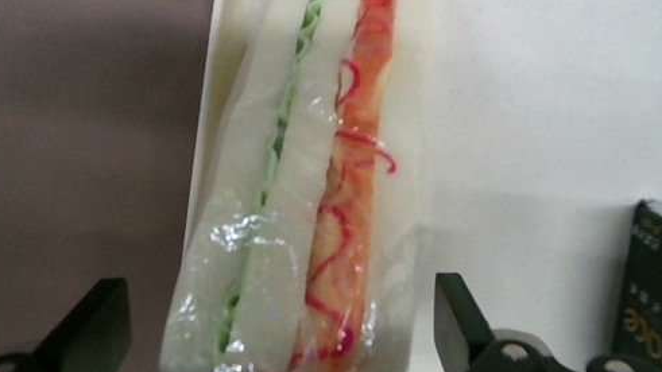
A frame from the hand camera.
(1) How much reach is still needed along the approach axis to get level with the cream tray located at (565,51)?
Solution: 3.9 cm
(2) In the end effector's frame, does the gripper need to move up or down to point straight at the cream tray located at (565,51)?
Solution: up
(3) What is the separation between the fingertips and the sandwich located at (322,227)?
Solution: 5.1 cm
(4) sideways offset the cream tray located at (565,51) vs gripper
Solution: right 9.0 cm
